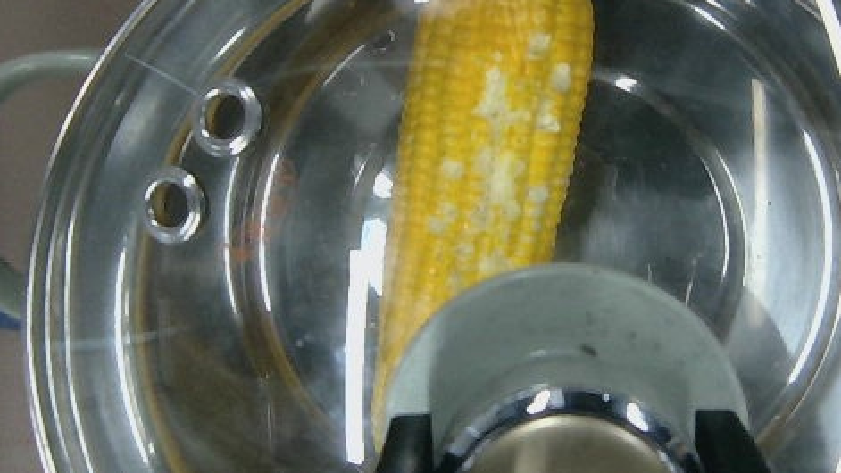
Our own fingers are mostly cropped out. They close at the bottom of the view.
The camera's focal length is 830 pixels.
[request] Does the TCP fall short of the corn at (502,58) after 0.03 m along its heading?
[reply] Yes
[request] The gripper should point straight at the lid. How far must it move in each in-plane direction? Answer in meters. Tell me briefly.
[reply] About 0.082 m right and 0.050 m up.
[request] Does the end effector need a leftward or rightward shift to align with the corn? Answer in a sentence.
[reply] I'm going with left.
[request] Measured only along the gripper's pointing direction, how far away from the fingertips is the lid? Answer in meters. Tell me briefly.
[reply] Approx. 0.096 m.
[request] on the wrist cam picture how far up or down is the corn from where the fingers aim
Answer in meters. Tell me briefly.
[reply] 0.078 m up in the tool frame.
